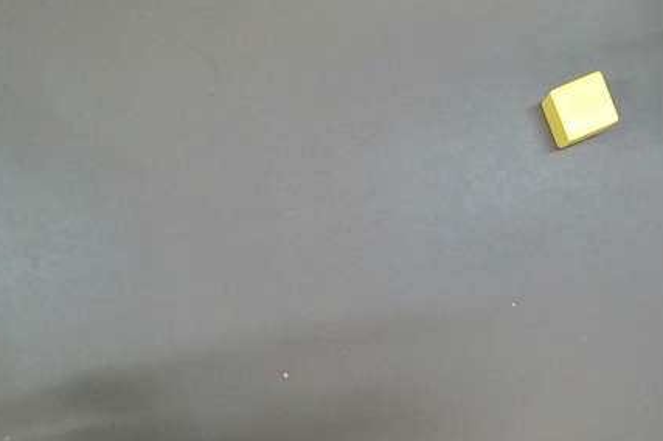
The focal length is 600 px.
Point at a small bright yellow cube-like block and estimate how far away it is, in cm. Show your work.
Position in the image: (579, 109)
Edge pixels: (549, 122), (611, 96)
Apparent size = √((611 - 549)² + (122 - 96)²) = 67 px
Actual size ≈ 5.9 cm
Distance from the camera = focal length × actual size / apparent size = 600 × 5.9 / 67 = 52.8 cm
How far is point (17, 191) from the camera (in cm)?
61.4
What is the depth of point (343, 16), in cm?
58.8
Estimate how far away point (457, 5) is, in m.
0.585
